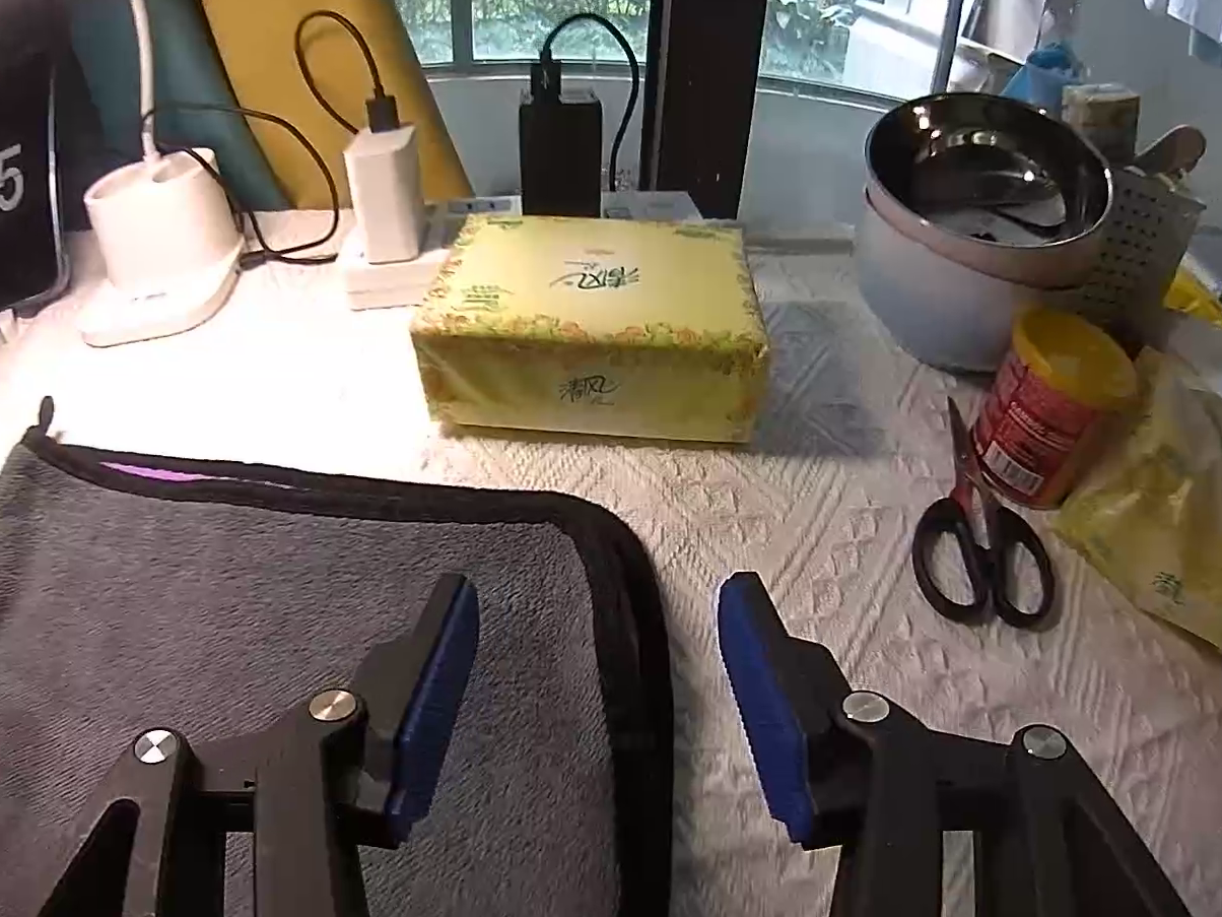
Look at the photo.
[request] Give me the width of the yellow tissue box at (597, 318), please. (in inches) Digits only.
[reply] 4.7
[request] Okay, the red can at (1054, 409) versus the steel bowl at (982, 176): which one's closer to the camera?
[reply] red can
